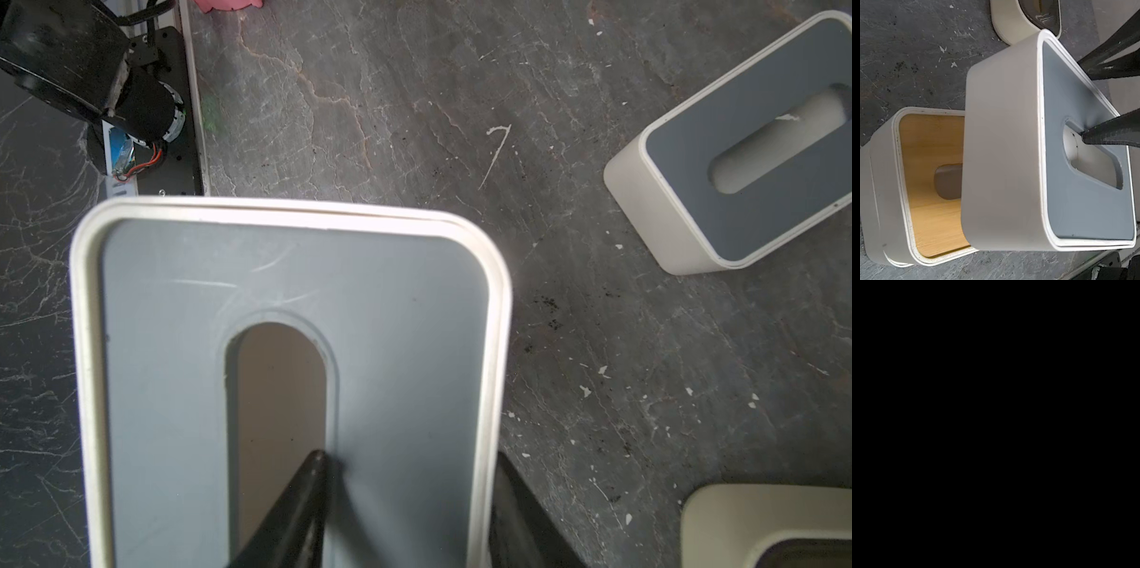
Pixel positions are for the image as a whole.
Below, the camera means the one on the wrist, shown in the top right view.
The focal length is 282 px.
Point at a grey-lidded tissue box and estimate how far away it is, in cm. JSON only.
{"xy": [1008, 151], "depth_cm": 13.9}
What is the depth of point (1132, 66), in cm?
21.4
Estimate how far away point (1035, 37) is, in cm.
14.2
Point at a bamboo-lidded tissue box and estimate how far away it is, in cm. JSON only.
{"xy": [930, 177], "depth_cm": 23.6}
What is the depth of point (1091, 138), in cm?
19.3
